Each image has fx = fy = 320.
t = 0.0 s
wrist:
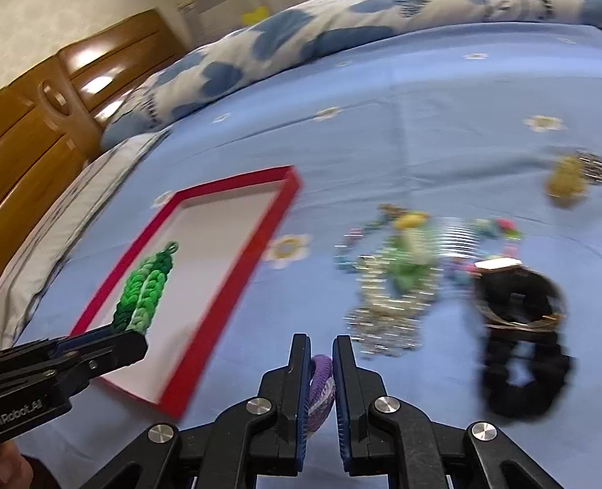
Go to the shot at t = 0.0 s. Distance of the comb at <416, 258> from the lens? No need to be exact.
around 19 cm

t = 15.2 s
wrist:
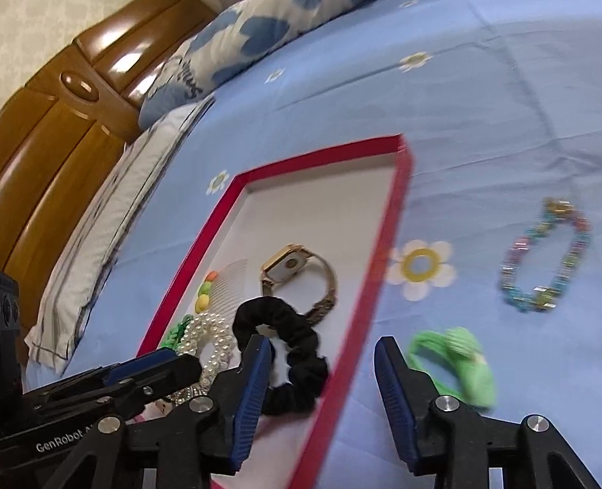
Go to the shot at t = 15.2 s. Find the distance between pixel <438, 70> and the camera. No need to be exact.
around 30 cm

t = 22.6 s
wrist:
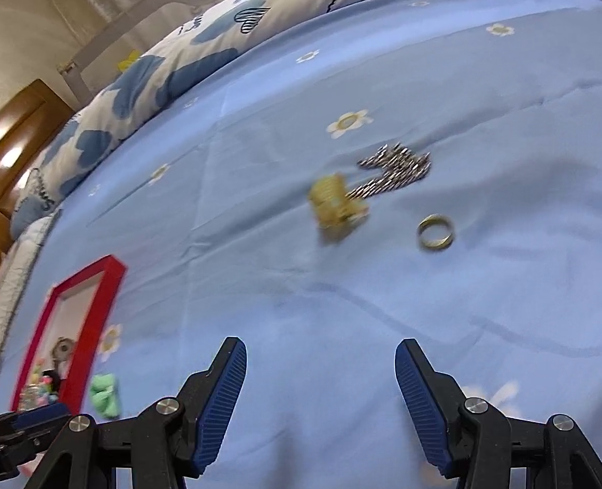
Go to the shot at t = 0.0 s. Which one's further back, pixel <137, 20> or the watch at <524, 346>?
pixel <137, 20>

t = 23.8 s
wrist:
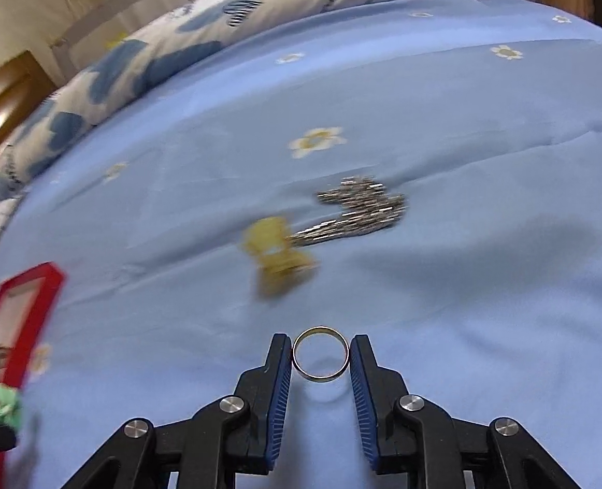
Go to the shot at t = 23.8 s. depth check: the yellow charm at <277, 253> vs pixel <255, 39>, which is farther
pixel <255, 39>

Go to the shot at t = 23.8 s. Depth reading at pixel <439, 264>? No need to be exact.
around 15 cm

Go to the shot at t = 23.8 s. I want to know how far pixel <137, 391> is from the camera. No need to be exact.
around 16 cm

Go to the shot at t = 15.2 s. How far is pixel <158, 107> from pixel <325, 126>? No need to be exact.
around 74 cm

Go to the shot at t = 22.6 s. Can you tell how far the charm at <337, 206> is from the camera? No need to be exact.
around 21 cm

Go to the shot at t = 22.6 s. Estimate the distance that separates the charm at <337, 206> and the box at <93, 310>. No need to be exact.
around 28 cm

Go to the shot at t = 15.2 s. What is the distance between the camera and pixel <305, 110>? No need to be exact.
around 42 cm

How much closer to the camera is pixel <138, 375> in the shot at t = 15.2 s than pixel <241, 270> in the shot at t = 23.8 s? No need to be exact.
6 cm

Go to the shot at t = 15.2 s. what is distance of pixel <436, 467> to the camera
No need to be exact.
around 6 cm

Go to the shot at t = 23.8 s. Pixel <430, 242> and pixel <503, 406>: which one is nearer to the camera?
pixel <503, 406>

